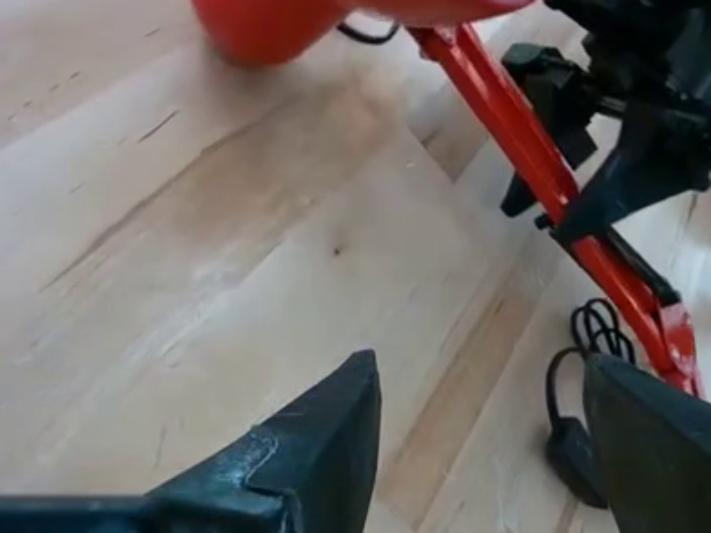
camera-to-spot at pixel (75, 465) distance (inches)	7.8
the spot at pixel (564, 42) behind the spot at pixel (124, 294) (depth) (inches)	8.5
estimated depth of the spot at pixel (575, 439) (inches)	12.4
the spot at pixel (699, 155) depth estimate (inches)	10.3
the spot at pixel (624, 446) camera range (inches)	3.2
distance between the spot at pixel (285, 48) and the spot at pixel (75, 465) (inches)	7.0
